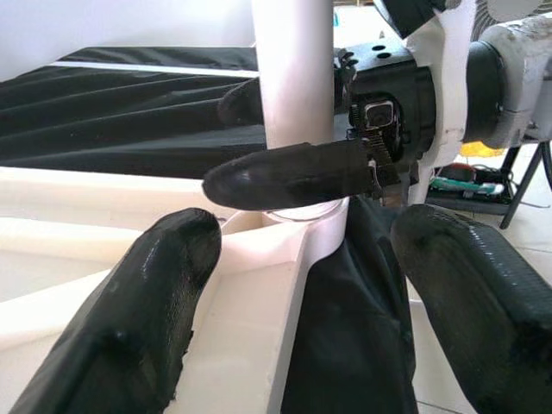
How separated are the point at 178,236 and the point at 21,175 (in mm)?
214

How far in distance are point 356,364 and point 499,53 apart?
141 mm

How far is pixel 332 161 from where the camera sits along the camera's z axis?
0.405 feet

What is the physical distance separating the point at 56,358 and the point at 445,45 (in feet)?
0.475

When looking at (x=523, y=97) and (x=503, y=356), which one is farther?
(x=523, y=97)

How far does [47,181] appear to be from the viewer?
0.741ft

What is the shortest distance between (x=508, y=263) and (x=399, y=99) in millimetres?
92

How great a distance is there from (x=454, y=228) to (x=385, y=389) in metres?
0.099

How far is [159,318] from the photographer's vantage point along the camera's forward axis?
6.2 centimetres

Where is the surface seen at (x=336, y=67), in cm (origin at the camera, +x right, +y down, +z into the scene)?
(2.7, -6.2, 15.4)

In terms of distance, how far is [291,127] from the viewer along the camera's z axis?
152mm

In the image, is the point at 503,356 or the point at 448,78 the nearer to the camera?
the point at 503,356

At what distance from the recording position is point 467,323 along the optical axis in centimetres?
6.7

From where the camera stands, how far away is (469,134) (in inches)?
5.95

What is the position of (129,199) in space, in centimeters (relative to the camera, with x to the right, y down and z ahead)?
(-9.0, -0.4, 21.4)

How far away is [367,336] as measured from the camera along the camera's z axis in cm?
16.2

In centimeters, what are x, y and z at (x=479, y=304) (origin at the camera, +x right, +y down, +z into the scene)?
(3.7, 1.8, 6.4)

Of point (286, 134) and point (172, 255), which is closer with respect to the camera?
point (172, 255)

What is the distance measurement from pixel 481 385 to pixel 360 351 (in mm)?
97

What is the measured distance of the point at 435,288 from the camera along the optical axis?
7.8 cm

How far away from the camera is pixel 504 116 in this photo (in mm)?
146
